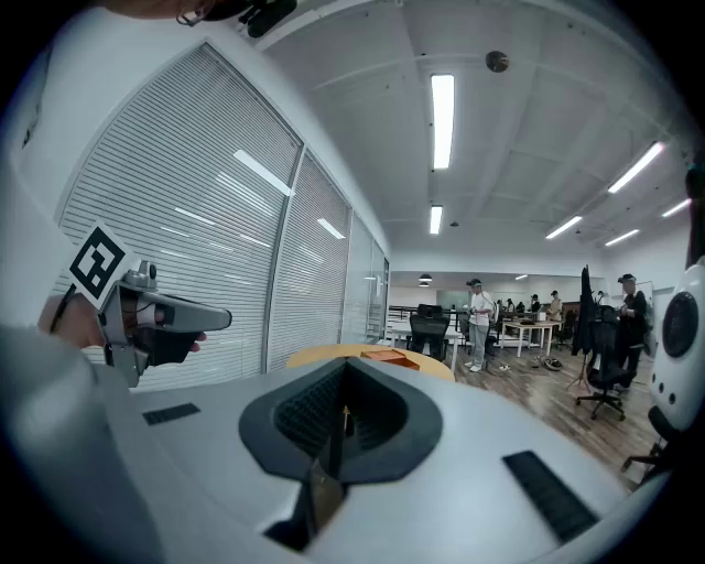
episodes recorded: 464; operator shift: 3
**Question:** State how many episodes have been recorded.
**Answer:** 464 episodes have been recorded.

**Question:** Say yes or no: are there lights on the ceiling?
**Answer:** Yes, several are lit.

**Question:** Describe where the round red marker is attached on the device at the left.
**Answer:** The marker is square, black and white.

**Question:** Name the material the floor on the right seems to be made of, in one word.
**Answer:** Wood

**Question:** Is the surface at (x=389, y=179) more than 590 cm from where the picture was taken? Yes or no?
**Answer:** no

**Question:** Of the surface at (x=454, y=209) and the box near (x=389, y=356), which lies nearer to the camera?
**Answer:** the box near (x=389, y=356)

